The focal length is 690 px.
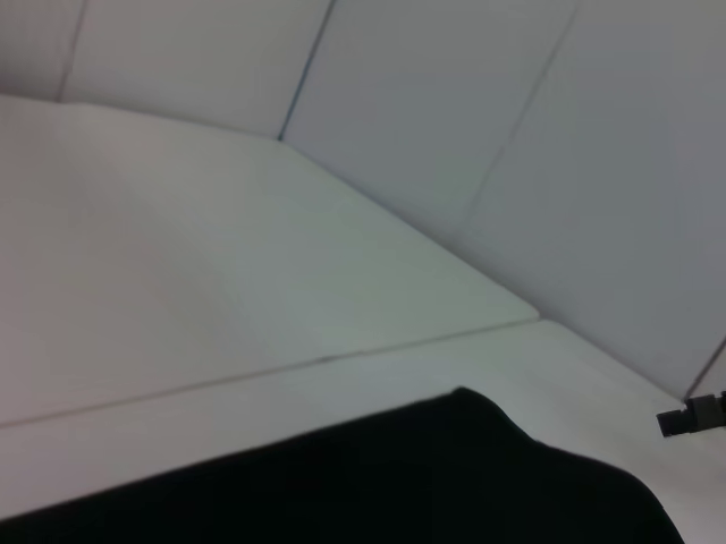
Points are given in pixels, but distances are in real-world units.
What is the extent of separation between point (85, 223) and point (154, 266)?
0.271 ft

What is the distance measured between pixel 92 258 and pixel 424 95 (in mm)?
651

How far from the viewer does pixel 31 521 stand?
1.053 ft

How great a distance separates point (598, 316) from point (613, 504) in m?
0.429

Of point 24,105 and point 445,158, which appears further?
point 445,158

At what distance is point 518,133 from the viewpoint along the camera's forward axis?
98.9 cm

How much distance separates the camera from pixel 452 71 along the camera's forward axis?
1046 millimetres

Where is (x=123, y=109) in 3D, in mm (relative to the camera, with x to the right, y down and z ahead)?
(-340, -245, 1018)

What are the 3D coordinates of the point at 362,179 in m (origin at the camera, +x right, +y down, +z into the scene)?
(0.012, -0.163, 1.159)

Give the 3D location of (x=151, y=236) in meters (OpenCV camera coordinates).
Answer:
(-0.197, -0.039, 0.668)

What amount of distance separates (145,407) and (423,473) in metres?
0.193

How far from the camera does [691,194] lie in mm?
859

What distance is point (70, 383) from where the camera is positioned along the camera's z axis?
16.84 inches

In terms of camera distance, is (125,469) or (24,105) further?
(24,105)

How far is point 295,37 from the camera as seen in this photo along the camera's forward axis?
1.165m

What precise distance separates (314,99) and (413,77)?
0.669 feet

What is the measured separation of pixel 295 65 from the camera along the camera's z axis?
119.5 centimetres

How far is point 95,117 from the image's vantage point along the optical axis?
93.5 cm

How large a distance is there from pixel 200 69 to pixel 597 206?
624mm

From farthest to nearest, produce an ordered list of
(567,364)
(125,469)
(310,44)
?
(310,44)
(567,364)
(125,469)

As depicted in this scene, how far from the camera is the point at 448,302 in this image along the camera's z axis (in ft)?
2.786

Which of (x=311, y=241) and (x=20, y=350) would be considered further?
(x=311, y=241)

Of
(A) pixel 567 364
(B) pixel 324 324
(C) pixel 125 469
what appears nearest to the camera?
(C) pixel 125 469
